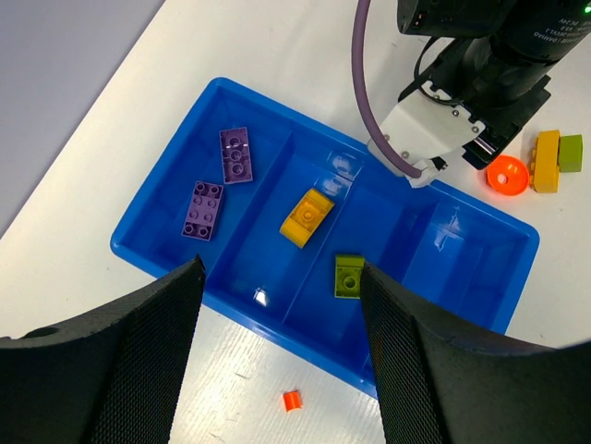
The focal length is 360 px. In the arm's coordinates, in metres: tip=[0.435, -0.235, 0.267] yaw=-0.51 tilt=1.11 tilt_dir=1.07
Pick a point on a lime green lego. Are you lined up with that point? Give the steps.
Lime green lego: at (349, 265)
Spot straight below the gripper: (295, 293)
Error right in the image: about 0.058 m
Error up in the image: about 0.028 m
Image right, in the arm's axes = (cos(yaw), sin(yaw)) = (cos(-0.51), sin(-0.51)) = (0.873, -0.488)
Image up, in the arm's axes = (-sin(yaw), cos(yaw)) = (0.488, 0.873)
Move = error right * image right + error up * image up = 0.058 * (0.873, -0.488) + 0.028 * (0.488, 0.873) = (0.064, -0.004) m
New position = tip + move = (0.435, -0.235) + (0.064, -0.004) = (0.499, -0.239) m
Length of the move = sqrt(0.064^2 + (-0.004)^2) = 0.064 m
Lined up (within 0.02 m)? 0.064 >= 0.02, so no
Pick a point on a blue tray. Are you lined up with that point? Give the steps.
Blue tray: at (452, 249)
Spot straight below the gripper: (295, 293)
Error right in the image: about 0.176 m
Error up in the image: about 0.049 m
Image right, in the arm's axes = (cos(yaw), sin(yaw)) = (cos(-0.51), sin(-0.51)) = (0.873, -0.488)
Image up, in the arm's axes = (-sin(yaw), cos(yaw)) = (0.488, 0.873)
Move = error right * image right + error up * image up = 0.176 * (0.873, -0.488) + 0.049 * (0.488, 0.873) = (0.178, -0.043) m
New position = tip + move = (0.435, -0.235) + (0.178, -0.043) = (0.613, -0.278) m
Length of the move = sqrt(0.178^2 + (-0.043)^2) = 0.183 m
Lined up (within 0.02 m)? 0.183 >= 0.02, so no
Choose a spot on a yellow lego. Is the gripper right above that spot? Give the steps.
Yellow lego: at (312, 208)
Spot straight below the gripper: (295, 293)
Error right in the image: about 0.019 m
Error up in the image: about 0.090 m
Image right, in the arm's axes = (cos(yaw), sin(yaw)) = (cos(-0.51), sin(-0.51)) = (0.873, -0.488)
Image up, in the arm's axes = (-sin(yaw), cos(yaw)) = (0.488, 0.873)
Move = error right * image right + error up * image up = 0.019 * (0.873, -0.488) + 0.090 * (0.488, 0.873) = (0.061, 0.069) m
New position = tip + move = (0.435, -0.235) + (0.061, 0.069) = (0.496, -0.166) m
Length of the move = sqrt(0.061^2 + 0.069^2) = 0.092 m
Lined up (within 0.02 m)? 0.092 >= 0.02, so no
